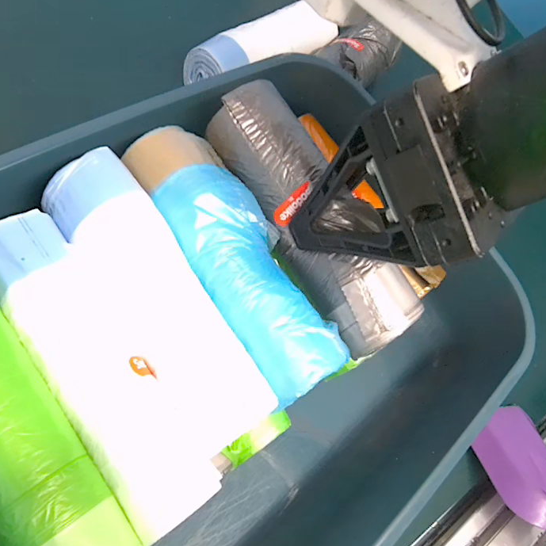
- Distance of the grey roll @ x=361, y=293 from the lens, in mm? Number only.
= 269
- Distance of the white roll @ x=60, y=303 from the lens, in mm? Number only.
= 226
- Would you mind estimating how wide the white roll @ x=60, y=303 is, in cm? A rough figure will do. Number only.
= 5
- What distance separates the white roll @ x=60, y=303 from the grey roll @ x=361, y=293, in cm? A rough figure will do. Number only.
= 14
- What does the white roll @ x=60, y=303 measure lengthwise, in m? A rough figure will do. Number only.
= 0.14
